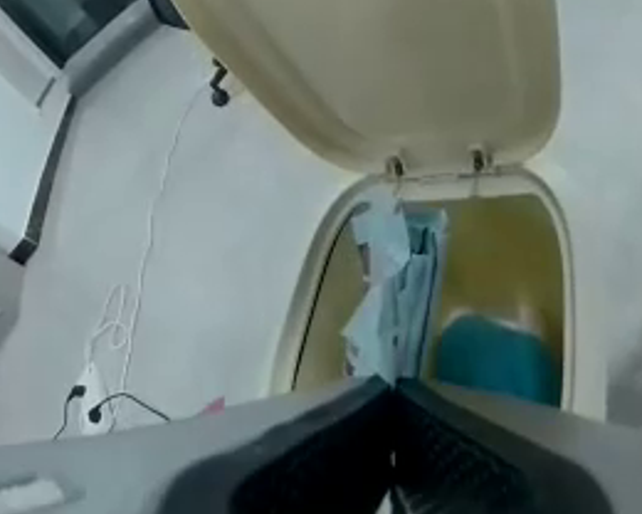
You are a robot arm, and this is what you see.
Of point 183,315 and point 48,119, the one with the larger depth is point 48,119.
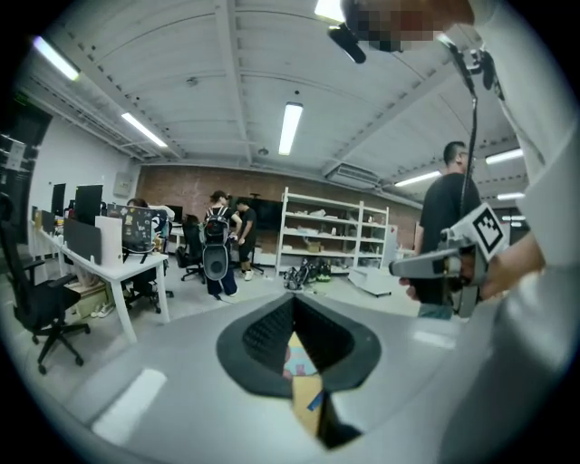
Of point 173,249 and point 367,286, the one with the larger depth is point 173,249.
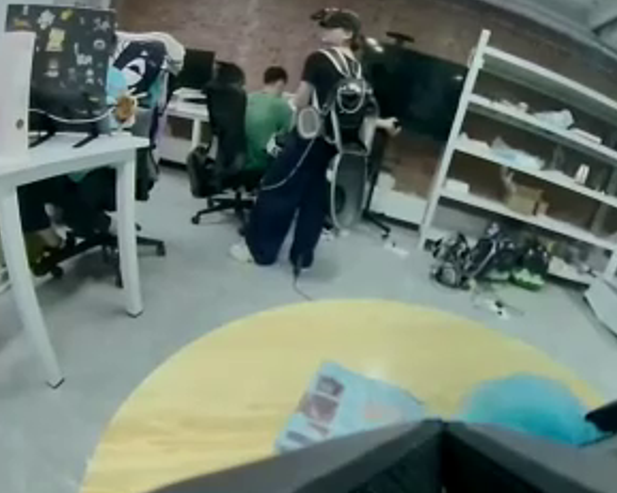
Of point 611,346 and point 560,54, the one with the larger depth is point 560,54.
